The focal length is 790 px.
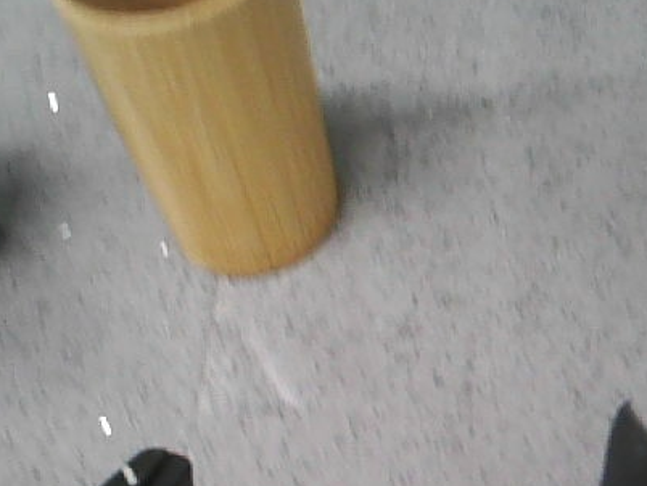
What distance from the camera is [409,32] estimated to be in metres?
0.437

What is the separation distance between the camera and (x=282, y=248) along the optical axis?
0.339 meters

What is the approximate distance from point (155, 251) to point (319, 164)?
9.6cm

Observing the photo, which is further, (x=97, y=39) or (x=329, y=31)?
(x=329, y=31)

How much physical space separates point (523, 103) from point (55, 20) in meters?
0.287

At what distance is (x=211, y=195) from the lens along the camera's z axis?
0.310m

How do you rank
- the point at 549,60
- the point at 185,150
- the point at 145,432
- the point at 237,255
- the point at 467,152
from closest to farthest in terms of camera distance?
1. the point at 185,150
2. the point at 145,432
3. the point at 237,255
4. the point at 467,152
5. the point at 549,60

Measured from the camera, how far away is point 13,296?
0.373 m

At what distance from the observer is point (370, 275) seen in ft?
1.126

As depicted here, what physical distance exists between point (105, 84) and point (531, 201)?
0.610 feet

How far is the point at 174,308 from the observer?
0.352 m

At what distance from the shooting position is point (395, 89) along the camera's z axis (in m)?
0.412

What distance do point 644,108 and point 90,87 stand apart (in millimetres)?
292

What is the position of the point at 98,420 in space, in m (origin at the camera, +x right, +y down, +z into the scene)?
(-0.090, 0.072, 0.325)

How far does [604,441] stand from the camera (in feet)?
0.920

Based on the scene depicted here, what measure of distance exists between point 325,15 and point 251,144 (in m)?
0.191

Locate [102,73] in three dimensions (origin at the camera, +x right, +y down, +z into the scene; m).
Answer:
(-0.073, -0.056, 0.274)

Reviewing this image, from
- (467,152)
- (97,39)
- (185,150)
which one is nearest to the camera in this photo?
(97,39)

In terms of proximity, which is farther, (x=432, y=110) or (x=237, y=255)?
(x=432, y=110)

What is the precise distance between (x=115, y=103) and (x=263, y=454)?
0.139m

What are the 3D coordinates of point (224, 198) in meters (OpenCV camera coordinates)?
(-0.038, -0.017, 0.311)

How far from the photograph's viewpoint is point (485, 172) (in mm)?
368
